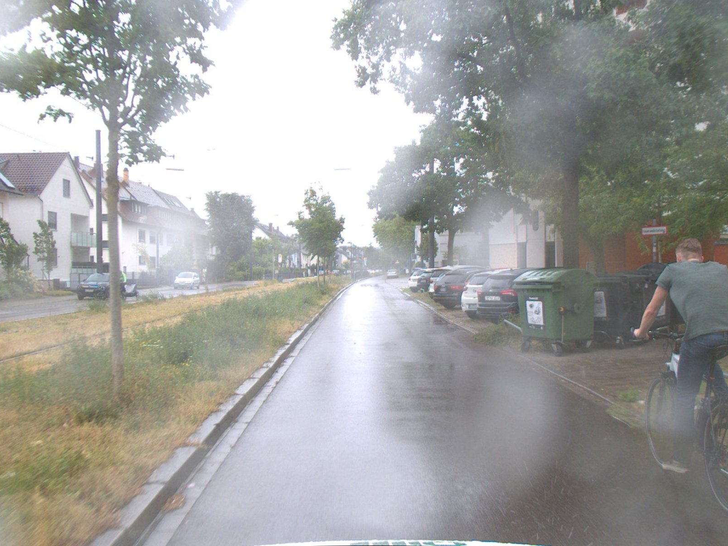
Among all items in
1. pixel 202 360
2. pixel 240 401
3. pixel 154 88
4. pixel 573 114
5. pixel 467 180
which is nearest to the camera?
pixel 154 88

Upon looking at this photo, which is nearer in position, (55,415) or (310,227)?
(55,415)

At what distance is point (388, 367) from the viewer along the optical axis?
37.8 feet

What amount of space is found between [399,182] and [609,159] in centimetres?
2598

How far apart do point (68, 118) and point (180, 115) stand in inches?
49.4

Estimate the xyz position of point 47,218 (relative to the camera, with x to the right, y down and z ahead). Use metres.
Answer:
(-24.88, -4.06, 57.86)

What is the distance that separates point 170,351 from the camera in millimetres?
11143

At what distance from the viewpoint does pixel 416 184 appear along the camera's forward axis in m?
39.1

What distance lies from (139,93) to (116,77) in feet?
2.06

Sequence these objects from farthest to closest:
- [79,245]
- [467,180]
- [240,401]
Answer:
[79,245]
[467,180]
[240,401]

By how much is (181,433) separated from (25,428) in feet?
6.27

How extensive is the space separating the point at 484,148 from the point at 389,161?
2600 cm

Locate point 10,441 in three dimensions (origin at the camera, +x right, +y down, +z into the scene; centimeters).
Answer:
(-328, 149, 685)

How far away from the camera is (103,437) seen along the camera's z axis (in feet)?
21.1

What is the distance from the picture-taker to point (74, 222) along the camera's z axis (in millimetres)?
66282

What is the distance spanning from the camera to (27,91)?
19.2 feet

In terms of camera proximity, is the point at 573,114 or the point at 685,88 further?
the point at 573,114

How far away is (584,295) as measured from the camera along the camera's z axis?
12.8 meters

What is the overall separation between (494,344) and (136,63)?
1018 cm

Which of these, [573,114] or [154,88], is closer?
[154,88]

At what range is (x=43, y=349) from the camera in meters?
15.9

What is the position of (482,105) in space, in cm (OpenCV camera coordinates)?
(335, -452, 2077)

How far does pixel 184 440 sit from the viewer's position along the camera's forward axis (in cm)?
607
